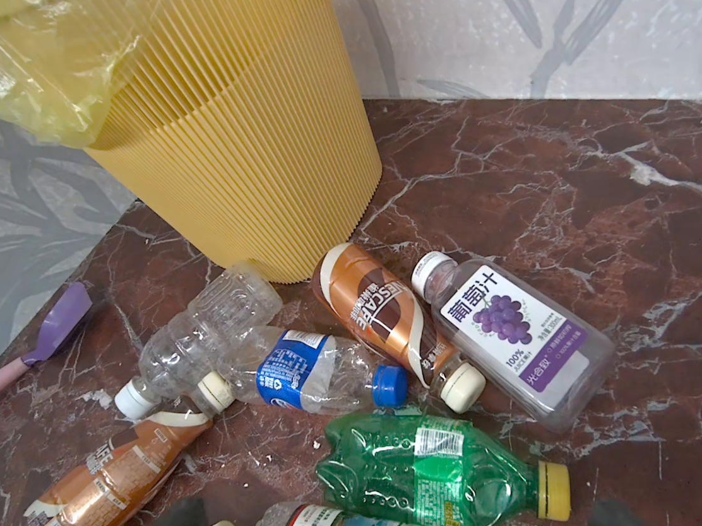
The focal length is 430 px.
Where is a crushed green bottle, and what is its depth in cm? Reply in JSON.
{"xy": [413, 468], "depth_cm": 27.7}
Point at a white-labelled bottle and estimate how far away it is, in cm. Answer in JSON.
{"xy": [320, 374], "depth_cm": 34.3}
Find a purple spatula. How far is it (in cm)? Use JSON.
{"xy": [67, 313], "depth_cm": 51.7}
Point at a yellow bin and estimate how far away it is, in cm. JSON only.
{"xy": [135, 24], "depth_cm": 24.5}
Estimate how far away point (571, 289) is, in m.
0.35
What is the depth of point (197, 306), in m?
0.39
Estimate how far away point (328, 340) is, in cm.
36.3
